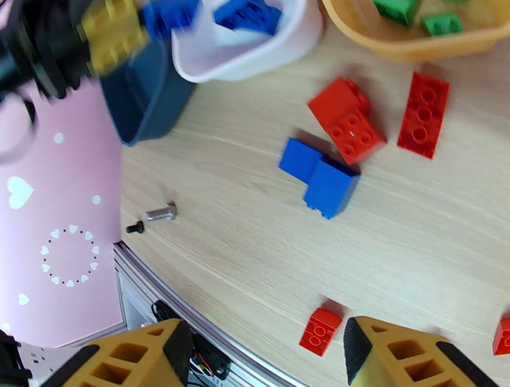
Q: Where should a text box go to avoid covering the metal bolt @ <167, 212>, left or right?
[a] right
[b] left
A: [a] right
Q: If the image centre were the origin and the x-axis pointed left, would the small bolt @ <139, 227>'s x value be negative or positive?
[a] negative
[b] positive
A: [b] positive
